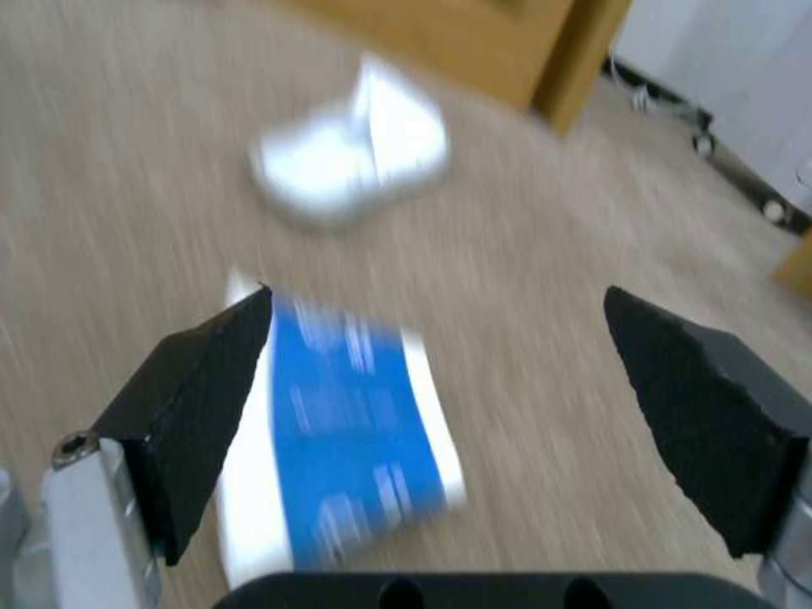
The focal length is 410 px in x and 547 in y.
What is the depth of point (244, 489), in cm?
17.2
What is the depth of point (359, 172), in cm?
35.9
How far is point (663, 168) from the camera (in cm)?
92.9
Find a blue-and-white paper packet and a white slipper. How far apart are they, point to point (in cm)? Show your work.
Blue-and-white paper packet: at (342, 453), depth: about 19.5 cm
White slipper: at (326, 167), depth: about 33.5 cm
Gap across the image: about 14.2 cm
Depth gap = 33.5 - 19.5 = 14.0 cm
Straight-line distance = sqrt(gap across the image^2 + depth gap^2) = sqrt(14.2^2 + 14.0^2) = 19.9 cm
